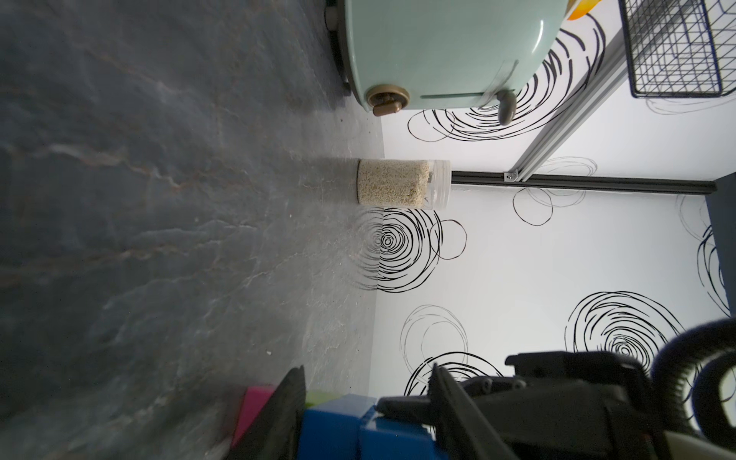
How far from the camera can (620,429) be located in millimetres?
92

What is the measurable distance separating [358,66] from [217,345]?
20.1 cm

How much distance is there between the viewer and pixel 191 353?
8.6 cm

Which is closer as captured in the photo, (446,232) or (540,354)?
(540,354)

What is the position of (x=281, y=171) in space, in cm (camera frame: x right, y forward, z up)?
(-4.5, 14.0, 3.1)

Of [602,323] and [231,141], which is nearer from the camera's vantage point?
[231,141]

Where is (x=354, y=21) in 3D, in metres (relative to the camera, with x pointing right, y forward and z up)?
(-0.008, 0.182, 0.140)

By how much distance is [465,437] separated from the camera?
61 millimetres

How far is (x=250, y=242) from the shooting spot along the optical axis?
0.380 ft

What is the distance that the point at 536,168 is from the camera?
0.71 metres

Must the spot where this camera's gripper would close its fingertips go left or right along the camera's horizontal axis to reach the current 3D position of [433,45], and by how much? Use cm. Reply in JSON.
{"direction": "right", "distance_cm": 4.9}

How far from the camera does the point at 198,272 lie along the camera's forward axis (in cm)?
8.7

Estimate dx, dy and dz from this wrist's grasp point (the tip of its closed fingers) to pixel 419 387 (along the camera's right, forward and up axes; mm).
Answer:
(149, 613, -349)

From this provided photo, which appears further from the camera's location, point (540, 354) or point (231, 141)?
point (540, 354)

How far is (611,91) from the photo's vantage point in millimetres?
456

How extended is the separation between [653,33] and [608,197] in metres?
0.65

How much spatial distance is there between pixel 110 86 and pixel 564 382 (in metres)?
0.17

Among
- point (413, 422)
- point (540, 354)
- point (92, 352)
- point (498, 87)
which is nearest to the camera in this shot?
point (92, 352)

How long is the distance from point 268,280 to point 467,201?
0.80 m

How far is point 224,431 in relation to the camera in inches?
4.14

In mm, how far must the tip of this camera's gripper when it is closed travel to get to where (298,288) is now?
92

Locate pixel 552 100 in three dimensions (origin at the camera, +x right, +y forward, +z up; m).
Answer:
(0.393, 0.539, 0.260)

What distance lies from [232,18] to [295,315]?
14.7 cm

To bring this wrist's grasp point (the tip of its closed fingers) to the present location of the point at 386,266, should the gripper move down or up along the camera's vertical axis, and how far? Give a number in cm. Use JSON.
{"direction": "down", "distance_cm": 4.8}

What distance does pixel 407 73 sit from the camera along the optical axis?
20.6 cm

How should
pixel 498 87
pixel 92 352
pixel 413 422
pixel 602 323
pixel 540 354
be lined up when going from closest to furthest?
pixel 92 352 < pixel 413 422 < pixel 540 354 < pixel 498 87 < pixel 602 323

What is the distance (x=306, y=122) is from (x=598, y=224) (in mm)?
935
